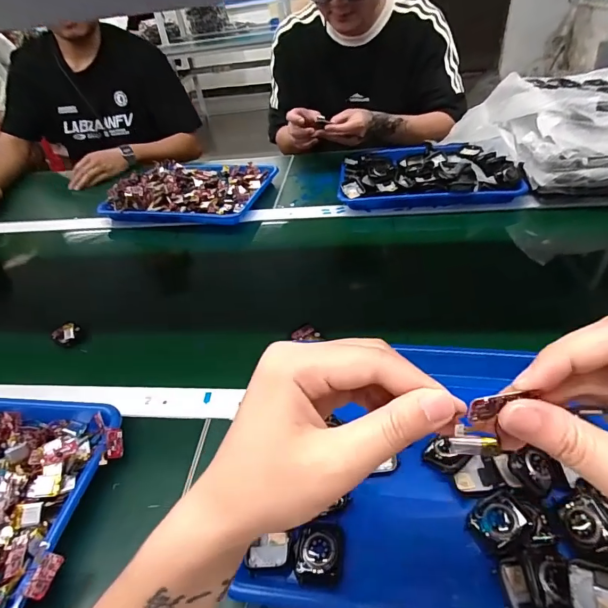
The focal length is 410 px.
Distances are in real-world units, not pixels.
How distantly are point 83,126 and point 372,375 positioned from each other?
4.444 feet

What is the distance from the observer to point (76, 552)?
1.204 ft

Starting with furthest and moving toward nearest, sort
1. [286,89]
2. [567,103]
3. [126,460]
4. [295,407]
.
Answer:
[286,89] → [567,103] → [126,460] → [295,407]

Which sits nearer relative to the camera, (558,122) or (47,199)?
(558,122)

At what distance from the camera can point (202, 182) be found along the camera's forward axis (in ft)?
2.853

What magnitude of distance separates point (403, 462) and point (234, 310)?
0.638 m

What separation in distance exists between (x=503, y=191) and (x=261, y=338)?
0.583 meters

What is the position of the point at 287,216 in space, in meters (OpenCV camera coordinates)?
(-0.032, -0.168, 0.787)

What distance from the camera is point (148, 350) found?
733mm

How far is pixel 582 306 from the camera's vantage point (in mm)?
1606

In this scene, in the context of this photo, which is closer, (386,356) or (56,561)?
(386,356)

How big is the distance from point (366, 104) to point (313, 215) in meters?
0.475

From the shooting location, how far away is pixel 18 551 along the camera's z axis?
34.1cm

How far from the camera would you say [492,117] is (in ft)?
2.865

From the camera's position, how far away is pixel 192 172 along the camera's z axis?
891mm

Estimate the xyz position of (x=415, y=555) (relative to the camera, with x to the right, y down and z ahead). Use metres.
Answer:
(0.087, 0.196, 0.321)

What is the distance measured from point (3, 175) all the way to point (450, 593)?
1345 millimetres

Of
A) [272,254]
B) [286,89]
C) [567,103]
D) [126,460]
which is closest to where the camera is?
[126,460]

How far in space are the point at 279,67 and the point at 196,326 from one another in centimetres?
71.6

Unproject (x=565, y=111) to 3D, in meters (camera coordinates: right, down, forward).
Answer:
(0.430, -0.316, 0.675)

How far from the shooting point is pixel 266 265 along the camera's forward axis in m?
0.971

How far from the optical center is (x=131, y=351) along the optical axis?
2.277 feet

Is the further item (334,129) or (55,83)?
(55,83)
